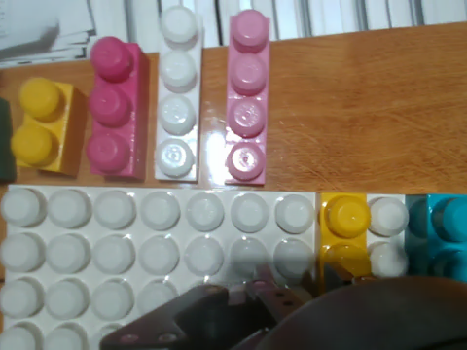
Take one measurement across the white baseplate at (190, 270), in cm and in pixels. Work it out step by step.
True span ≈ 20.3 cm
Edges: (6, 267), (299, 273)
Apparent span = √((299 - 6)² + (273 - 267)²) = 293 px
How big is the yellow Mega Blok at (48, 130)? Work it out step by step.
True span ≈ 6.0 cm
Edges: (42, 169), (57, 83)
Apparent span = √((57 - 42)² + (169 - 83)²) = 87 px
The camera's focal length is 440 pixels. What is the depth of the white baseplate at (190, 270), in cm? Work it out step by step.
Distance = focal length × true span / apparent span = 440 × 20.3 / 293 = 30.5 cm
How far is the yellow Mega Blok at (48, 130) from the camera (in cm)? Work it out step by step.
Distance = focal length × true span / apparent span = 440 × 6.0 / 87 = 30.3 cm
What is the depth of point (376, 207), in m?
0.308
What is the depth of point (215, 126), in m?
0.346
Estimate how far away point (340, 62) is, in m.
0.348
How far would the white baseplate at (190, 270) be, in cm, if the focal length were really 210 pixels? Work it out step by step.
Distance = focal length × true span / apparent span = 210 × 20.3 / 293 = 14.5 cm
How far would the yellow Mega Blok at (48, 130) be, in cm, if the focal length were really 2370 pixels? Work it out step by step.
Distance = focal length × true span / apparent span = 2370 × 6.0 / 87 = 163.4 cm
